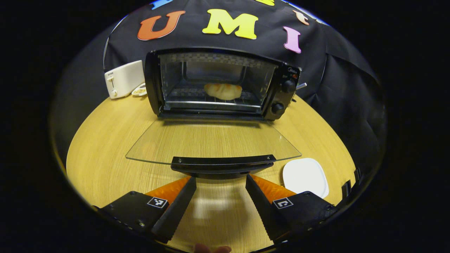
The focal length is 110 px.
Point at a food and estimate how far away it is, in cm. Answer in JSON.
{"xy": [223, 90], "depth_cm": 23.1}
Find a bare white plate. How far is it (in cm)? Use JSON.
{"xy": [305, 175], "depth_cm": 15.4}
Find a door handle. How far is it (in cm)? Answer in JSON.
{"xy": [222, 164], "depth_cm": 11.8}
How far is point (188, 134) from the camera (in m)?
0.214
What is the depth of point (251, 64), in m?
0.170
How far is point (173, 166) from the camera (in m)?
0.115
